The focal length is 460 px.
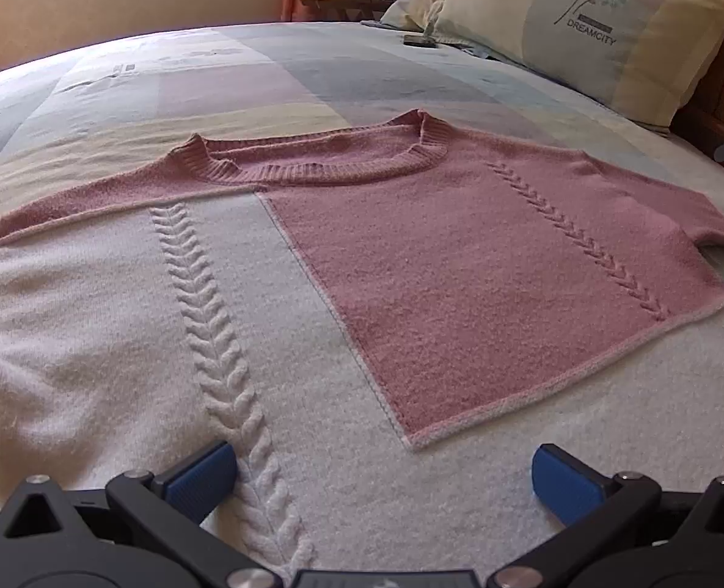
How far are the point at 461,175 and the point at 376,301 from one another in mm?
161

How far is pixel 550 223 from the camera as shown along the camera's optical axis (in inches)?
11.14

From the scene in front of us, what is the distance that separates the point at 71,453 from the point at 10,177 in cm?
29.5

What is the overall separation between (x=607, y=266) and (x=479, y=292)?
0.099 meters

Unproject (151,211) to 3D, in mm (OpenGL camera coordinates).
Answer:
(-125, 51, -249)

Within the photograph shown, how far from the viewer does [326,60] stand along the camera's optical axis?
632mm

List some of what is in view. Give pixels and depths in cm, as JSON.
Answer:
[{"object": "sweater", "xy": [328, 306], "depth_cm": 19.9}, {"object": "bed", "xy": [280, 87], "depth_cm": 48.7}]

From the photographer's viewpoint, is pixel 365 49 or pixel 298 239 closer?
pixel 298 239

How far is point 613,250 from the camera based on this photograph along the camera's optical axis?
0.266m

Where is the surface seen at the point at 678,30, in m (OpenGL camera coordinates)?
(0.529, 0.476, -0.544)

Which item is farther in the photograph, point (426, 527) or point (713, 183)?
point (713, 183)

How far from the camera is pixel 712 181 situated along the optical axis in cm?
49.8

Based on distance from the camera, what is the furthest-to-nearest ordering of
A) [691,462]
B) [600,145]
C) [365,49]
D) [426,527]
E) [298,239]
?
1. [365,49]
2. [600,145]
3. [298,239]
4. [691,462]
5. [426,527]

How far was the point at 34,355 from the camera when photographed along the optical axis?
15.0 cm

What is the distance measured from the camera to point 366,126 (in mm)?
373

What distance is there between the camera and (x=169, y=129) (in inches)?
14.22

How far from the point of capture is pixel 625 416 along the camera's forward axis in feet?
0.538

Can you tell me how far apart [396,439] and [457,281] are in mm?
99
